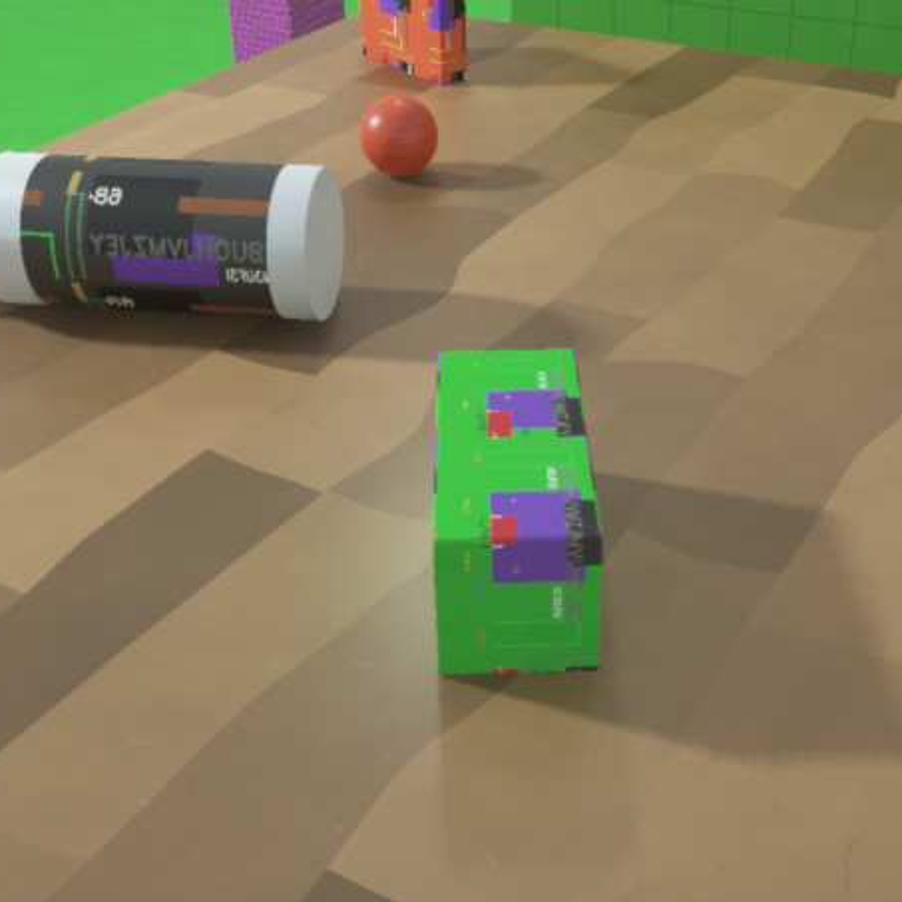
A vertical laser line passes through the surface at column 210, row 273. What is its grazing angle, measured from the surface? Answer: About 3 degrees.
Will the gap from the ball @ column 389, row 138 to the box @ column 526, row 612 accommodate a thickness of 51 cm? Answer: Nope.
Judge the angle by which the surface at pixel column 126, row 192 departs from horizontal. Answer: About 34 degrees.
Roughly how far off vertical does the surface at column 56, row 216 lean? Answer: About 34 degrees.
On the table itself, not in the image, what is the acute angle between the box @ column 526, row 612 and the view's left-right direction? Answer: About 90 degrees.
